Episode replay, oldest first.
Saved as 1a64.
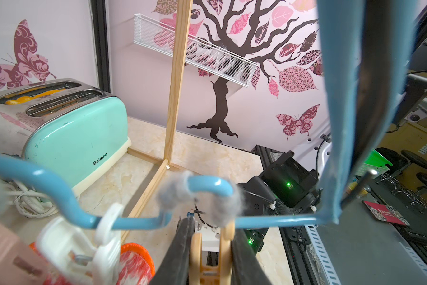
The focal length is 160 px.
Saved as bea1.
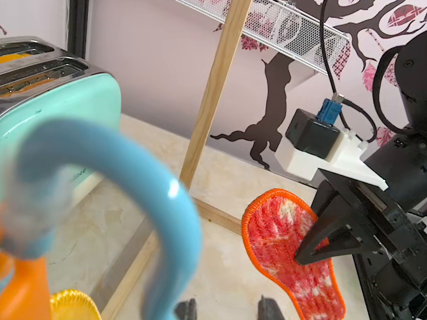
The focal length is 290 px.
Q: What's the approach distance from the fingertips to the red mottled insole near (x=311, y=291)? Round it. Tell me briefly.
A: Approx. 0.15m.
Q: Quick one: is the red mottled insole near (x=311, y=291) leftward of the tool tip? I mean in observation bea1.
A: No
